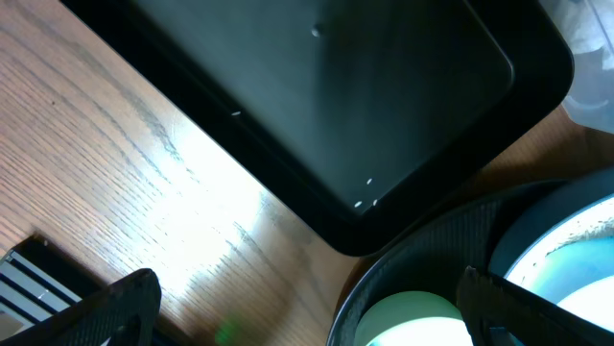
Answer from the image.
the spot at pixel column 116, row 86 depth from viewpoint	8.9 in
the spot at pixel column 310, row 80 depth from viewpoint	8.9 in
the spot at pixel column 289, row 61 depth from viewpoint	8.7 in
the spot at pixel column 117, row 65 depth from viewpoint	8.7 in
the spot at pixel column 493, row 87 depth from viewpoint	8.9 in
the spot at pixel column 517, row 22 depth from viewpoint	7.7 in
